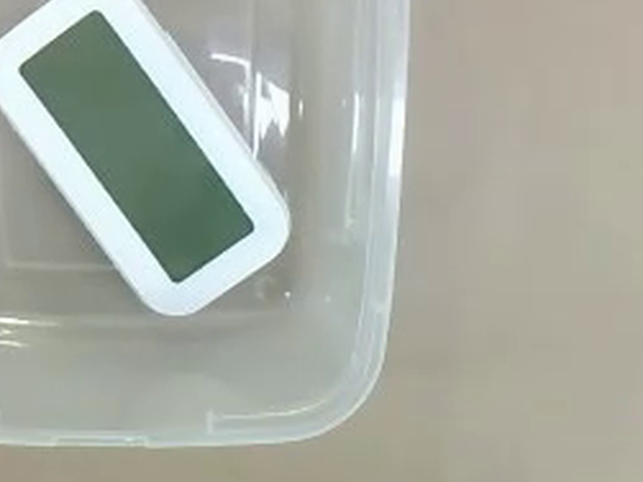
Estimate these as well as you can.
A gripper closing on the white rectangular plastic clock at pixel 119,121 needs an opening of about 7 cm.
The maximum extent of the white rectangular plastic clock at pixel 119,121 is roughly 14 cm.
